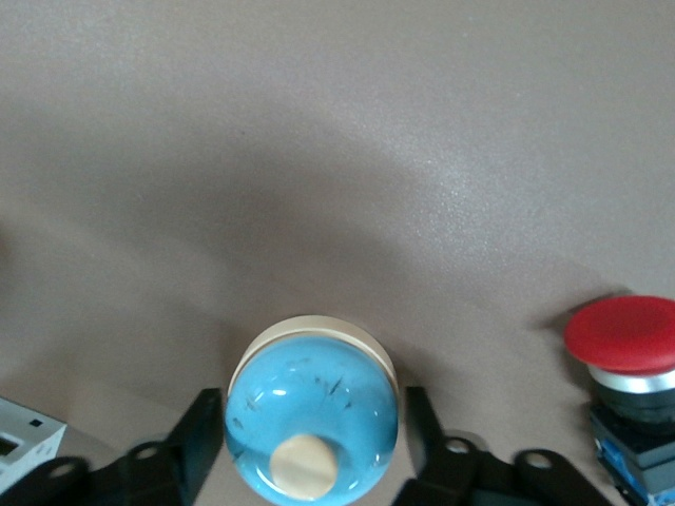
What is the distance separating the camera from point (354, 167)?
0.142m

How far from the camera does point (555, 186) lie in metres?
0.143

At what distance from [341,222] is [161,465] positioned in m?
0.091

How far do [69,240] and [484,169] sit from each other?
15.2 cm

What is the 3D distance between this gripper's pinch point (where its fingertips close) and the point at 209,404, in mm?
42

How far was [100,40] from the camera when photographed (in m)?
0.136

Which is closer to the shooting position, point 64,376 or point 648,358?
point 648,358

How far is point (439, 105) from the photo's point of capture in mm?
139

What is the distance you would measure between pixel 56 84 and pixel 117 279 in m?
0.070

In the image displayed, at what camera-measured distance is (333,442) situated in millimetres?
119

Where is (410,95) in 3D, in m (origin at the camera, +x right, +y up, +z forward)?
(0.024, 0.054, 0.138)

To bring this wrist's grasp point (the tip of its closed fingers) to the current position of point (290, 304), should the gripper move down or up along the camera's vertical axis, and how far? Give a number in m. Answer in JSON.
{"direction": "up", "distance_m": 0.041}

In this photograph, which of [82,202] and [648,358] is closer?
[648,358]

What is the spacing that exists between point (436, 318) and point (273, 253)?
6.4 centimetres

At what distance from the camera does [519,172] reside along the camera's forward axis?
0.142 meters

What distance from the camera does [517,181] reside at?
14.3 cm

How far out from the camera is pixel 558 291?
0.149 meters

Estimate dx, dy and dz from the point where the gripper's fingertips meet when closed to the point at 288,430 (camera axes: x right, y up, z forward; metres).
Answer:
(-0.004, 0.008, -0.044)

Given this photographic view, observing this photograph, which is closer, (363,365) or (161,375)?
(363,365)

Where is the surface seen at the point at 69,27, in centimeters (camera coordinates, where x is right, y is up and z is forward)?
(-9.1, 7.6, 13.6)

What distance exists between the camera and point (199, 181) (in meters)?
0.144

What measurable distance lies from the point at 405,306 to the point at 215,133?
0.091m

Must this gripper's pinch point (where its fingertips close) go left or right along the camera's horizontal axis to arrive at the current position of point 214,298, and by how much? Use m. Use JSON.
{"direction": "left", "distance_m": 0.035}

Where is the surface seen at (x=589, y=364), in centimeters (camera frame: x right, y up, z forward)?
(8.0, -3.5, 13.1)

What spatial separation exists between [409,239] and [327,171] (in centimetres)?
3.8
